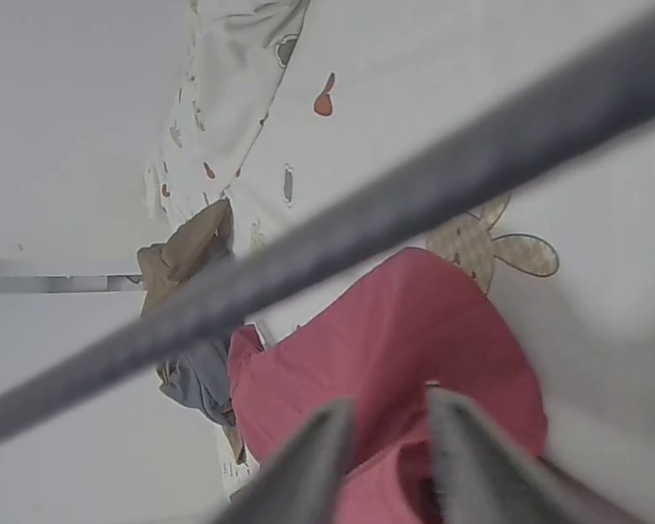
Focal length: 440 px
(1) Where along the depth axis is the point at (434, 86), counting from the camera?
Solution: ~0.209 meters
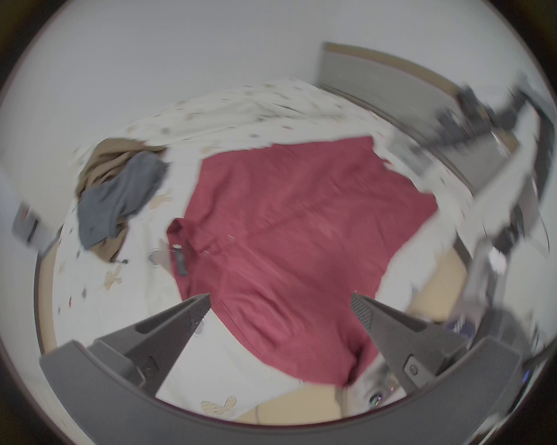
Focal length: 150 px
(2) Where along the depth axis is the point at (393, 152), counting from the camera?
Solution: ~0.490 meters
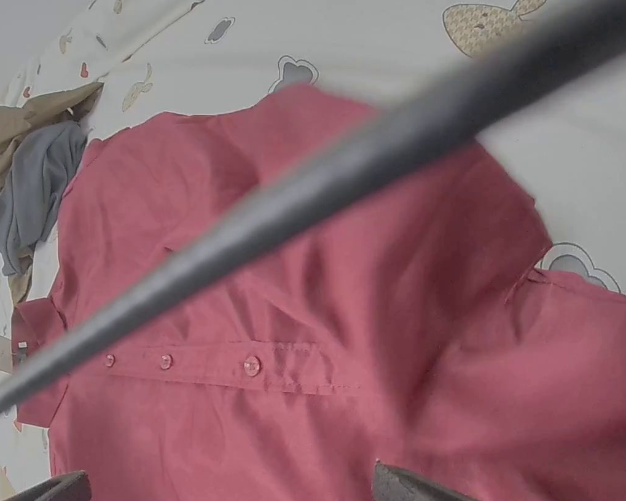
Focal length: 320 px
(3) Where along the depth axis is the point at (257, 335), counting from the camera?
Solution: ~0.176 meters
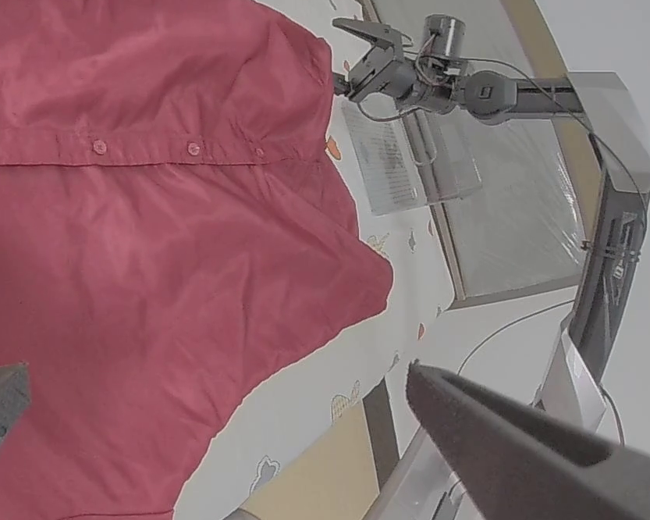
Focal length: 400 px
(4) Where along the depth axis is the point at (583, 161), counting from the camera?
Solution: ~0.841 meters
